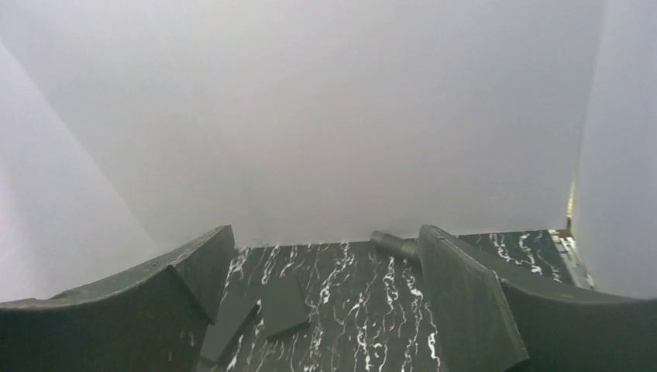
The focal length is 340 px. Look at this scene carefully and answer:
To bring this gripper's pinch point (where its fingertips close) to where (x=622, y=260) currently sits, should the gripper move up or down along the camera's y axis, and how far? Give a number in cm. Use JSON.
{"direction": "down", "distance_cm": 9.8}

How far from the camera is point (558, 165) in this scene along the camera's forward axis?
0.707m

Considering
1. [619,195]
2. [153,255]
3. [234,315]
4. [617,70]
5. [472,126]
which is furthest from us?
[153,255]

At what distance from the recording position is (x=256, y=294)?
87.8 centimetres

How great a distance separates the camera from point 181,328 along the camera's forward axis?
96 mm

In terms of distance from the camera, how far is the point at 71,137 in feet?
2.896

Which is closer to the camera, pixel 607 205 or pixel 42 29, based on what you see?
pixel 607 205

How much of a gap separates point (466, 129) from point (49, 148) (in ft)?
3.258

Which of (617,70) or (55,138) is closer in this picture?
(617,70)

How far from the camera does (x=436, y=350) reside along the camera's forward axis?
0.645 m

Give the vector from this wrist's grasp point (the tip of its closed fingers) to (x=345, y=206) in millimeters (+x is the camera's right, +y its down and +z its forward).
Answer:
(46, 26, 739)

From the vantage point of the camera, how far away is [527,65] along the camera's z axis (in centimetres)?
60.3

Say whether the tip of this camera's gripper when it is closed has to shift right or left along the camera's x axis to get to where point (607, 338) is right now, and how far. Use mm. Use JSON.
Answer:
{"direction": "right", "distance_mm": 45}

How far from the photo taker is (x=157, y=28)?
686 mm

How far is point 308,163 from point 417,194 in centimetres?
27.8

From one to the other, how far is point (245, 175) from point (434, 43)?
55.0 centimetres

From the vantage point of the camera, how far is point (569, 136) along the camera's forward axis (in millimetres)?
666

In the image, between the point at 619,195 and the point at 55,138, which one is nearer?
the point at 619,195

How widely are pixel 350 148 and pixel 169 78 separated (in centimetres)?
44.1

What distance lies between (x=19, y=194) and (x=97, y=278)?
28.9 cm

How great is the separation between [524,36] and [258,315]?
0.805 metres

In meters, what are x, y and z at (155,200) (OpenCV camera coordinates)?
(-0.525, 0.033, 1.010)

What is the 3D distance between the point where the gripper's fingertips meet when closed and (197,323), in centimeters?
6.3

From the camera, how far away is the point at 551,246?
2.510 ft

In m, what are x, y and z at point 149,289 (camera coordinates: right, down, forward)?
(-0.044, 0.024, 0.081)

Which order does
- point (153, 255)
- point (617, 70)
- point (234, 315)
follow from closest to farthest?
point (617, 70)
point (234, 315)
point (153, 255)

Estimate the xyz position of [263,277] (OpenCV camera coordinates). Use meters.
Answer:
(-0.182, 0.241, 0.924)
